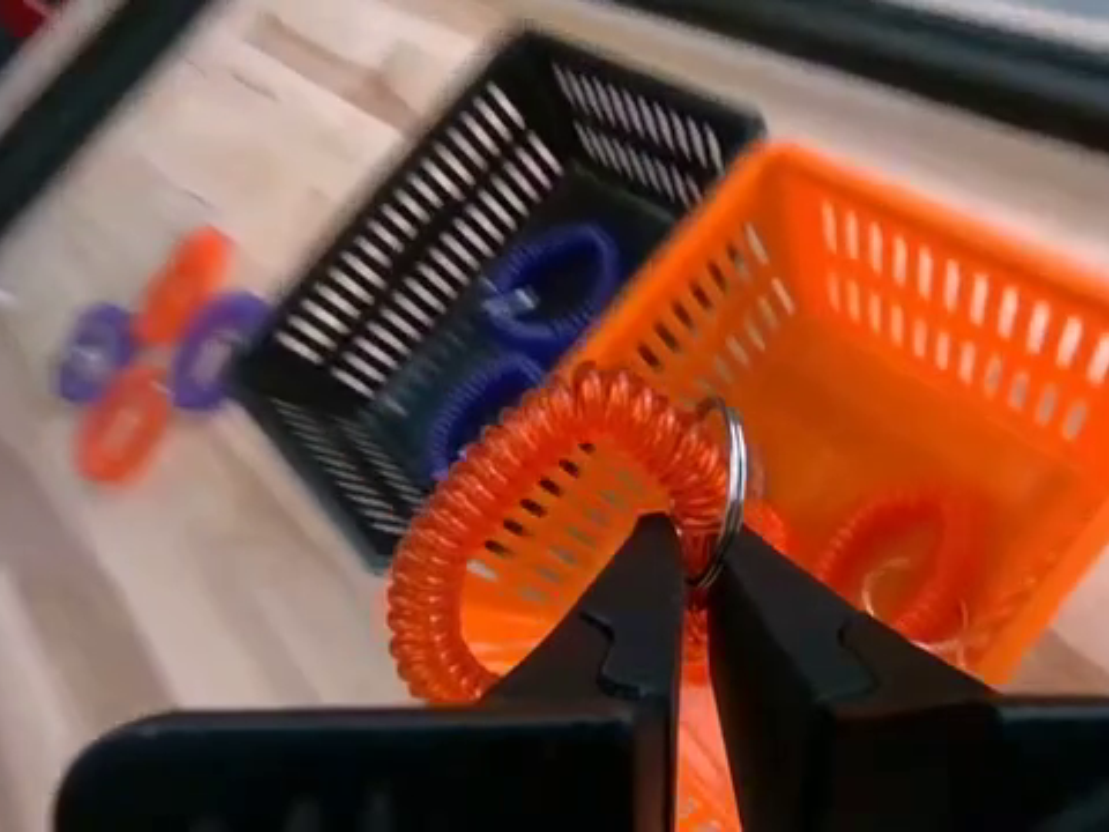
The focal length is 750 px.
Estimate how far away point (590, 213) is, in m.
0.275
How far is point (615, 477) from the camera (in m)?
0.206
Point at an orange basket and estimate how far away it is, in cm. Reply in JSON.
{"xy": [925, 357], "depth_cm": 20.0}
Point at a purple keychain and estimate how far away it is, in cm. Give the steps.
Location: (98, 357)
Edges: (73, 401), (120, 308)
Apparent size = √((120 - 73)² + (401 - 308)²) = 104 px
Real size ≈ 5.0 cm
Distance = focal length · real size / apparent size = 750 · 5.0 / 104 = 36.1 cm
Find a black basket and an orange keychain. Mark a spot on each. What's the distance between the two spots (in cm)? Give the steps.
Black basket: pixel (571, 139), depth ≈ 27.3 cm
Orange keychain: pixel (185, 285), depth ≈ 35.9 cm
Gap across the image ≈ 19.6 cm
Depth gap = 35.9 - 27.3 = 8.6 cm
Distance = √(gap across the image² + depth gap²) = √(19.6² + 8.6²) = 21.4 cm
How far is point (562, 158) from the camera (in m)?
0.278
